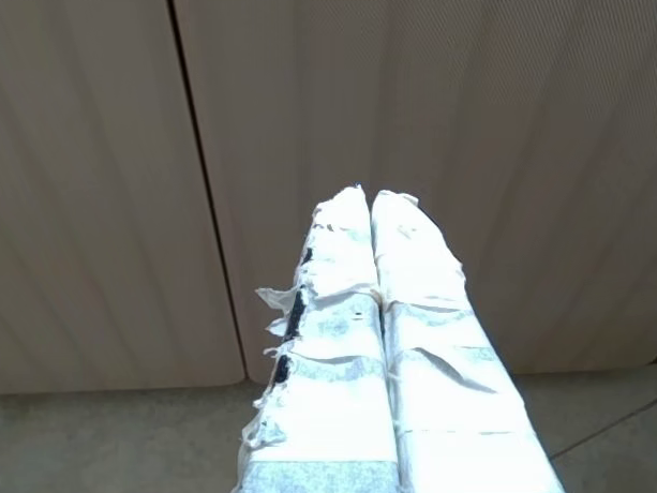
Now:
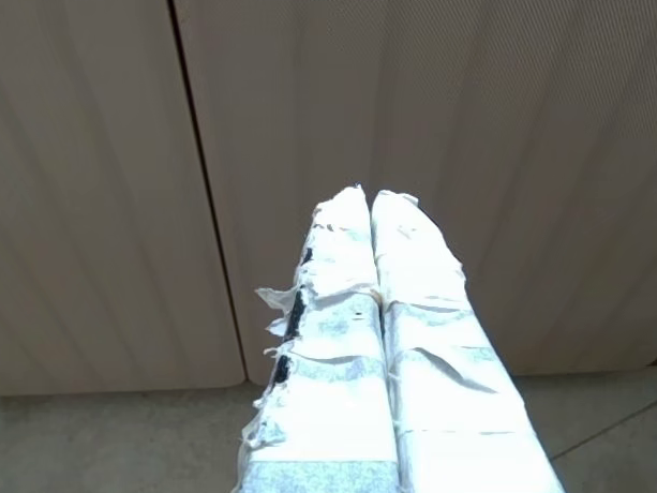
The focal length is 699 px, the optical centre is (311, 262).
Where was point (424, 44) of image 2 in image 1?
[426, 44]
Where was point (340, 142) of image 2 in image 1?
[340, 142]
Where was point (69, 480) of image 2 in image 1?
[68, 479]
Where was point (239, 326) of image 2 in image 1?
[239, 325]
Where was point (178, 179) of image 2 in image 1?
[177, 179]
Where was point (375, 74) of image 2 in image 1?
[376, 74]
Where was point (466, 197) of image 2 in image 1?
[467, 197]
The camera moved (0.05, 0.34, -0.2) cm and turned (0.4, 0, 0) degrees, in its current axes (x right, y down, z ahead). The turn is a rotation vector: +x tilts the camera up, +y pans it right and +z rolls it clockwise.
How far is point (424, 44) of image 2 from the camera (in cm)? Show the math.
Same point in image 1: (426, 44)
Lens distortion: small
With the camera's turn undone = (426, 44) rotated by (-0.4, 0, 0) degrees = (426, 49)
Parallax in y = 49 − 44 = 5 px, too small to triangulate
Depth ≈ 35.3 cm
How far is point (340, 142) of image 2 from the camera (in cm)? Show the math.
Same point in image 1: (340, 142)
Lens distortion: small
With the camera's turn undone = (340, 142) rotated by (-0.4, 0, 0) degrees = (340, 147)
Parallax in y = 147 − 142 = 5 px, too small to triangulate
Depth ≈ 41.4 cm
